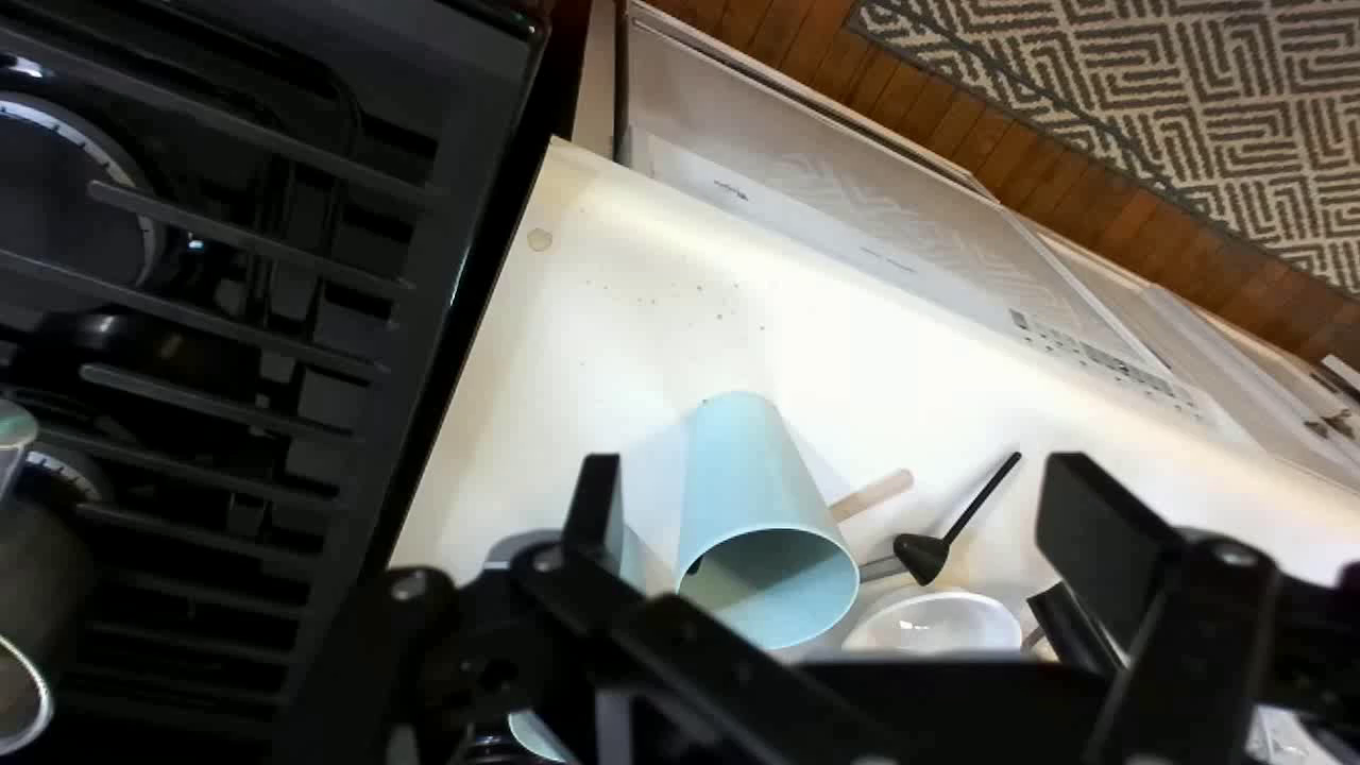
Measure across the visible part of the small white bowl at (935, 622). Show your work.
True span ≈ 10.9 cm
Edges: (861, 626), (1018, 622)
Span in pixels = √((1018 - 861)² + (626 - 622)²) = 157 px
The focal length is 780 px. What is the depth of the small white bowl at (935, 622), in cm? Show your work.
Distance from the camera = focal length × true span / span in pixels = 780 × 10.9 / 157 = 54.2 cm
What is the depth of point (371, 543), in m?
0.476
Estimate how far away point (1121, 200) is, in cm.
143.0
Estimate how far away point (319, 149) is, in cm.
33.7
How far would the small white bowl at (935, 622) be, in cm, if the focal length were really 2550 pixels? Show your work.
Distance from the camera = focal length × true span / span in pixels = 2550 × 10.9 / 157 = 177.0 cm
